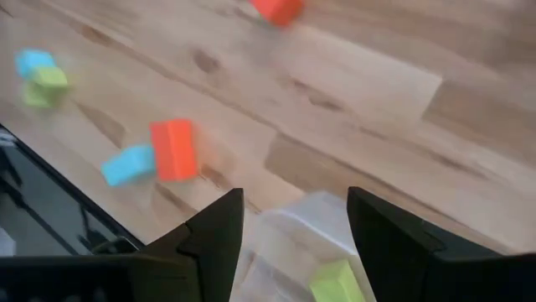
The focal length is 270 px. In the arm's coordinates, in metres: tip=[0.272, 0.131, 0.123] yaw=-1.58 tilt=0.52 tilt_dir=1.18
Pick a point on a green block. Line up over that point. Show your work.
Green block: pixel (333, 285)
Spot straight below the gripper: (361, 149)
Offset right in the picture ≈ -0.008 m
Offset up in the picture ≈ -0.104 m
Picture right, in the arm's axes = (cos(yaw), sin(yaw)) = (cos(-1.58), sin(-1.58)) = (-0.009, -1.000)
Picture up, in the arm's axes = (-sin(yaw), cos(yaw)) = (1.000, -0.009)
Move = offset right × picture right + offset up × picture up = -0.008 × (-0.009, -1.000) + (-0.104) × (1.000, -0.009) = (-0.104, 0.009) m
Goal = tip + move = (0.272, 0.131) + (-0.104, 0.009) = (0.168, 0.140) m
Length of the move = √((-0.104)² + 0.009²) = 0.104 m
Lined up already (within 0.02 m)? 0.104 ≥ 0.02, so no
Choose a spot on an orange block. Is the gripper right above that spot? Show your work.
Orange block: pixel (172, 137)
Spot straight below the gripper: (361, 149)
Offset right in the picture ≈ -0.178 m
Offset up in the picture ≈ 0.004 m
Picture right, in the arm's axes = (cos(yaw), sin(yaw)) = (cos(-1.58), sin(-1.58)) = (-0.009, -1.000)
Picture up, in the arm's axes = (-sin(yaw), cos(yaw)) = (1.000, -0.009)
Move = offset right × picture right + offset up × picture up = -0.178 × (-0.009, -1.000) + 0.004 × (1.000, -0.009) = (0.006, 0.178) m
Goal = tip + move = (0.272, 0.131) + (0.006, 0.178) = (0.278, 0.309) m
Length of the move = √(0.006² + 0.178²) = 0.178 m
Lined up (within 0.02 m)? 0.178 ≥ 0.02, so no
